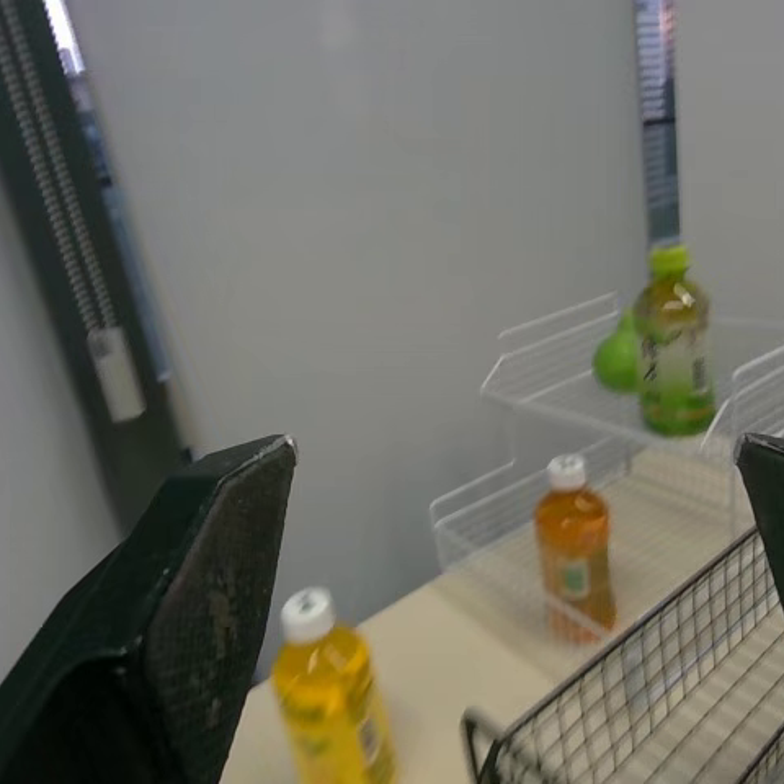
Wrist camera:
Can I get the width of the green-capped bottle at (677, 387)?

Approximately 55 millimeters.

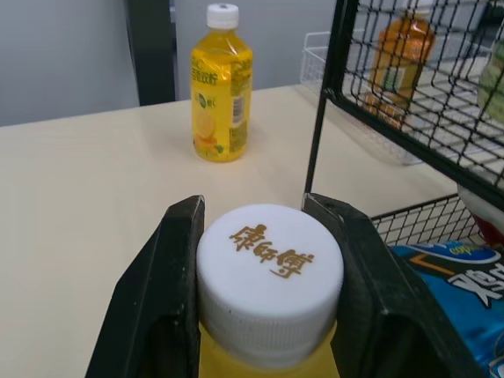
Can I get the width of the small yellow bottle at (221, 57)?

Approximately 61 millimeters.

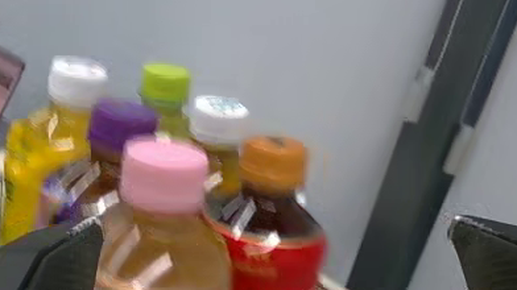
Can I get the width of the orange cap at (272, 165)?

Approximately 29 millimeters.

